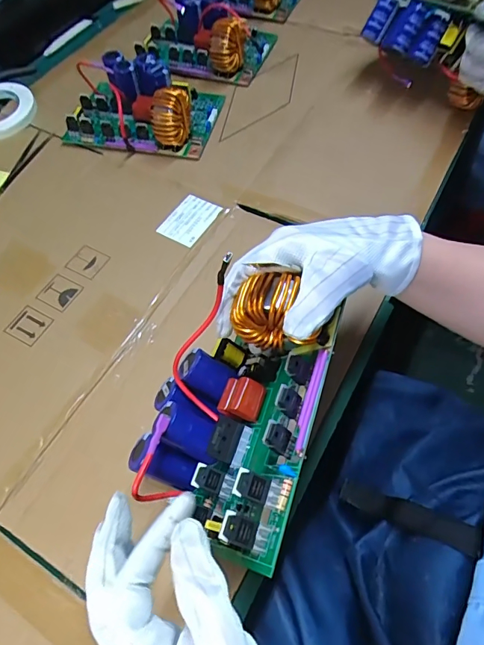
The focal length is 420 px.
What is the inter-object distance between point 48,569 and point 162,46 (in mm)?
682

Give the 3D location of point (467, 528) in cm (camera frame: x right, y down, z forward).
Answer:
(18.9, 17.2, 35.3)

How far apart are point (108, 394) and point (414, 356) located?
2.960 ft

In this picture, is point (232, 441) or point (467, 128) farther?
point (467, 128)

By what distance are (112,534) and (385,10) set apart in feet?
2.13

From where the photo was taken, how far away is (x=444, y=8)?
483mm

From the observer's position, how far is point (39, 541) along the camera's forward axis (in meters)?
0.34

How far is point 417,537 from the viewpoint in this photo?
38.2cm

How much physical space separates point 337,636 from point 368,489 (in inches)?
5.75

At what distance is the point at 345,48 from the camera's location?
0.67 metres

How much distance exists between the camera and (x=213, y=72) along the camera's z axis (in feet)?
2.02

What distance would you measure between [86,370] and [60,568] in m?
0.17

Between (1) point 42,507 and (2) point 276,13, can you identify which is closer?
(1) point 42,507

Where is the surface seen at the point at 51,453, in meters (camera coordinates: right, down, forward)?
(-0.167, 0.115, 0.372)

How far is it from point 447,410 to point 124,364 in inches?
14.57

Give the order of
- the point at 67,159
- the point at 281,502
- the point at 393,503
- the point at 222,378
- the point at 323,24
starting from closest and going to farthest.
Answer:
1. the point at 281,502
2. the point at 222,378
3. the point at 393,503
4. the point at 67,159
5. the point at 323,24

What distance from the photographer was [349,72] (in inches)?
24.83

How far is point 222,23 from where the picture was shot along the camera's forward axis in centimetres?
57.1

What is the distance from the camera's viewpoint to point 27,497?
357 mm

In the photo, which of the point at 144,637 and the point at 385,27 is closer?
the point at 144,637

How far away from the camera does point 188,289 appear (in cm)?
44.7

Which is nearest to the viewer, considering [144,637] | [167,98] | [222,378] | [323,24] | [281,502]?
[144,637]

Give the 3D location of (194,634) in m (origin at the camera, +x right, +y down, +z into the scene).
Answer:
(-0.022, 0.147, 0.200)
